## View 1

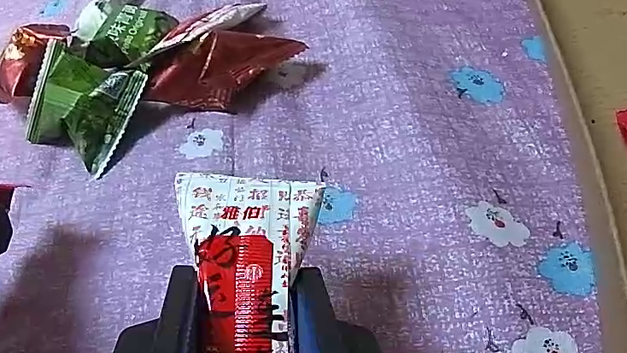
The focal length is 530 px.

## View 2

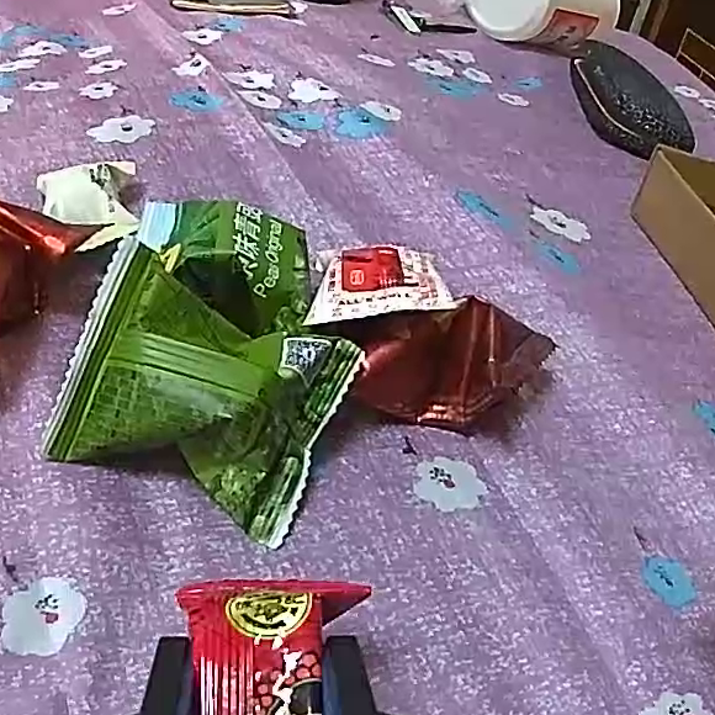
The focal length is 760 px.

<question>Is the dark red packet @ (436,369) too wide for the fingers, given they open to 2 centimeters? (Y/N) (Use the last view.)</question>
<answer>Y</answer>
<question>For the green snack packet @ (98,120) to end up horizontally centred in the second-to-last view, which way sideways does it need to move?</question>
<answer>right</answer>
